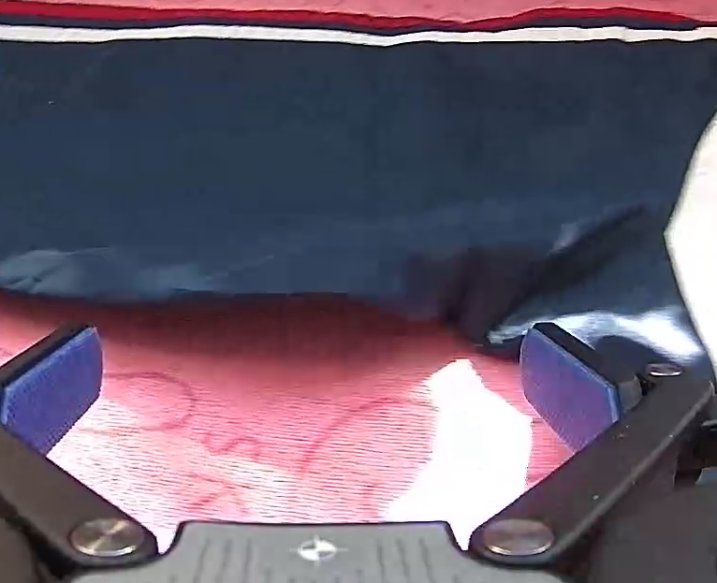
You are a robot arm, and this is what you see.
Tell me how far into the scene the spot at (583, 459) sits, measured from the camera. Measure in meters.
0.079m.
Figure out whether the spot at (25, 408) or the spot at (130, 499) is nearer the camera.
The spot at (25, 408).
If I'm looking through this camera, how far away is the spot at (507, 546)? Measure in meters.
0.064m.
